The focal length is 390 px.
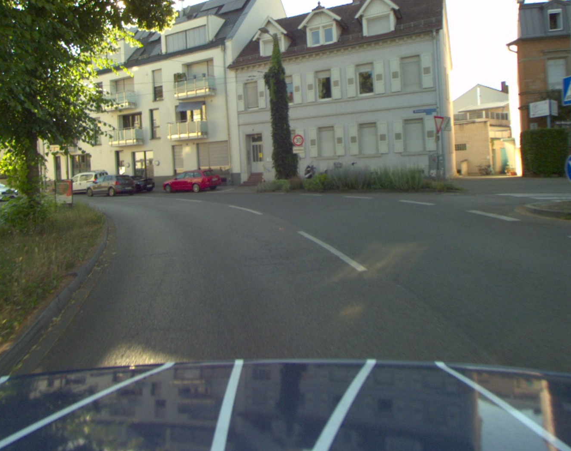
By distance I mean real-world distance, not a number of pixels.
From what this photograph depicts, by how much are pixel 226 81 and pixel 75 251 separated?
22.2 m

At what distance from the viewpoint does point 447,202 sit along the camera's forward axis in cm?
1304

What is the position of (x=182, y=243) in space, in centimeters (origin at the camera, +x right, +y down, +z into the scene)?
(-221, 36, 812)

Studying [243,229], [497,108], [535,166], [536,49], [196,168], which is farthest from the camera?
[497,108]

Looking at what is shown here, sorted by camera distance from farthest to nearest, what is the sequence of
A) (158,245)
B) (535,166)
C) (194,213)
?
(535,166) → (194,213) → (158,245)

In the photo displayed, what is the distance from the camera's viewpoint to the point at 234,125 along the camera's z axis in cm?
2681

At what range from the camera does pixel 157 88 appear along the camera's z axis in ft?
96.4

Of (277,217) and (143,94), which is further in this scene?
(143,94)

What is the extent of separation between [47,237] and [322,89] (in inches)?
989

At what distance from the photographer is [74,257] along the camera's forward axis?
5722 millimetres

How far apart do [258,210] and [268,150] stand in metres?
14.3

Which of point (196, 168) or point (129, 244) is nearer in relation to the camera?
point (129, 244)

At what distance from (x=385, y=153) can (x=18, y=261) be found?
67.4ft

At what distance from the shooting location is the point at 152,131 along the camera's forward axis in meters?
30.0

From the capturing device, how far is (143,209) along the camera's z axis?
14.8 meters

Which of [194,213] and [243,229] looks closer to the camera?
[243,229]

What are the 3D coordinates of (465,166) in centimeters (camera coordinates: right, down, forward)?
(1762, -615, 4115)

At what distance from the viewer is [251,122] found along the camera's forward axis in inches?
1036

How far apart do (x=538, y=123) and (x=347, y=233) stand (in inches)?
835

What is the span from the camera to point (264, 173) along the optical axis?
26.5 meters

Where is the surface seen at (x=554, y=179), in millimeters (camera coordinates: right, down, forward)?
(13167, -2459, 21162)

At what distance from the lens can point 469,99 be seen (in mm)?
72749

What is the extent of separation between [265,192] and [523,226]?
1343 cm
